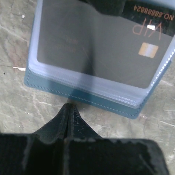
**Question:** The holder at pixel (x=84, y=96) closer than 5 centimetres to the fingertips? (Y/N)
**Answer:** Y

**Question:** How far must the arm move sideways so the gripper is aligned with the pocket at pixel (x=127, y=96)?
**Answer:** 4.7 centimetres right to line up with the pocket at pixel (x=127, y=96).

